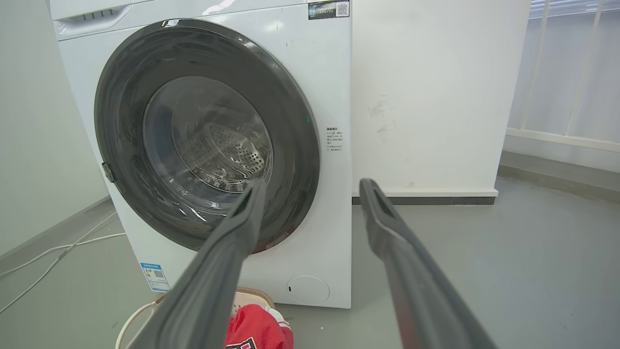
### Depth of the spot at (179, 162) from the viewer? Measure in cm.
Roughly 59.6 cm.

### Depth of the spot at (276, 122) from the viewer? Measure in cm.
Roughly 42.9 cm.

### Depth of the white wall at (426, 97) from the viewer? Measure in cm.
Roughly 96.1 cm.

